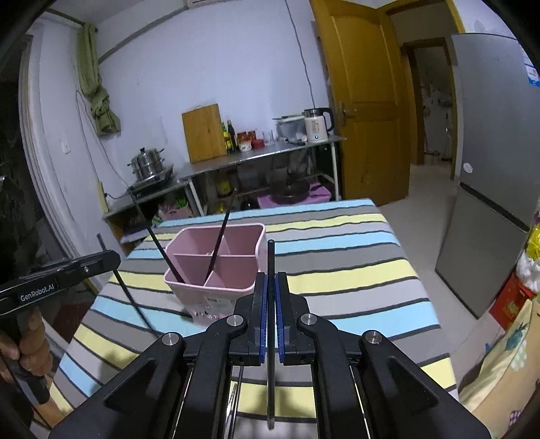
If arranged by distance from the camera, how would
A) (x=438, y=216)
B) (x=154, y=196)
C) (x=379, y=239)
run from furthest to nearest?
(x=438, y=216)
(x=154, y=196)
(x=379, y=239)

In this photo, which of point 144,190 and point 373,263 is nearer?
point 373,263

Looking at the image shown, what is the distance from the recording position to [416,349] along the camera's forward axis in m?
0.19

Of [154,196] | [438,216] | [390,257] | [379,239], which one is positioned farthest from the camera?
[438,216]

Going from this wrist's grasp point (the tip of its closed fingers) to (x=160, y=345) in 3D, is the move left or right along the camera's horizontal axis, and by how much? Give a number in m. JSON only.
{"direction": "left", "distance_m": 0.040}

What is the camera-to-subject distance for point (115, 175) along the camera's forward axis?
4.570ft

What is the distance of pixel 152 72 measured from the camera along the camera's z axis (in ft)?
3.79

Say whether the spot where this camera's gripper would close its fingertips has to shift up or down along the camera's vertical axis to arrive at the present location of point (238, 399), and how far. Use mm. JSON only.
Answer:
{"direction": "down", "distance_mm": 188}

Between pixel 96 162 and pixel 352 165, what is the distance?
2.06m

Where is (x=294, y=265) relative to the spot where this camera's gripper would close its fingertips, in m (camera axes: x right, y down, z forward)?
(0.049, 0.038, 0.267)

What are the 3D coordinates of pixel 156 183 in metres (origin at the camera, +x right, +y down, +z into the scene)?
(-0.755, -0.288, 1.228)

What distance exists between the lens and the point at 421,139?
7.705ft

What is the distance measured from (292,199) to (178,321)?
4.106 feet

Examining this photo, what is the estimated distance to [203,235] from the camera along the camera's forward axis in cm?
32.3

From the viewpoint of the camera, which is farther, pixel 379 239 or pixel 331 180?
pixel 331 180

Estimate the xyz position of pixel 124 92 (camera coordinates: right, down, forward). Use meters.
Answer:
(-1.229, -1.139, 1.160)

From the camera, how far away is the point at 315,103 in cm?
156.4

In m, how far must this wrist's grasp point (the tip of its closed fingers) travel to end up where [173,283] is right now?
0.19

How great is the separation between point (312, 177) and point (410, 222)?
96.0 centimetres

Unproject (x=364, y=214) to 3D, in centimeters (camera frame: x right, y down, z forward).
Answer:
(25.3, -3.2, 50.6)

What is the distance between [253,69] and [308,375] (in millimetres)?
1863

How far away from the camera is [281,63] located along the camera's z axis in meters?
1.35

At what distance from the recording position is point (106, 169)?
4.170 feet

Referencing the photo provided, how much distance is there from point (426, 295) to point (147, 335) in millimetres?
489

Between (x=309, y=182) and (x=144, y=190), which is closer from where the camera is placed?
(x=144, y=190)

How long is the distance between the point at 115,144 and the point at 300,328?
201.2cm

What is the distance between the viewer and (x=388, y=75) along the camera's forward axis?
118.2 centimetres
